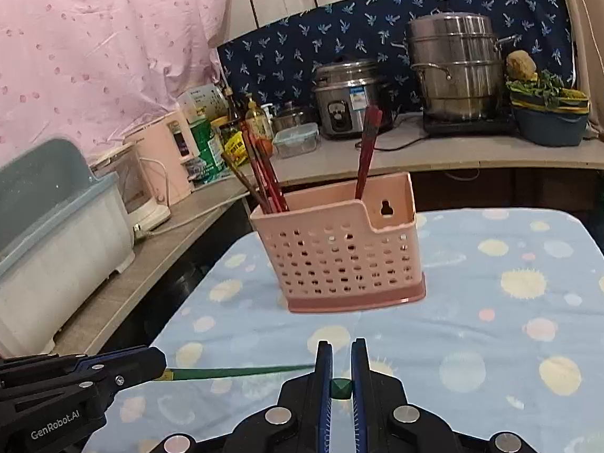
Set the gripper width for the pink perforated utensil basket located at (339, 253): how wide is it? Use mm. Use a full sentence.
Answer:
For the pink perforated utensil basket located at (339, 253), the width is 181mm.
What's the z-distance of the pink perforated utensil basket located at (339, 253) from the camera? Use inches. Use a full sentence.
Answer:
The distance between the lens and the pink perforated utensil basket located at (339, 253) is 14.7in.
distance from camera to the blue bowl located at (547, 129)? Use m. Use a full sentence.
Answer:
The z-distance from the camera to the blue bowl located at (547, 129) is 0.660m.
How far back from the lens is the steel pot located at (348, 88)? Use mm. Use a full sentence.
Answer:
From the viewpoint of this photo, the steel pot located at (348, 88) is 907mm away.
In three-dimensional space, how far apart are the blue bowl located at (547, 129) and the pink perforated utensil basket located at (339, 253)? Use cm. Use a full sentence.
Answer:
From the blue bowl located at (547, 129) to the pink perforated utensil basket located at (339, 253) it is 69.0cm.
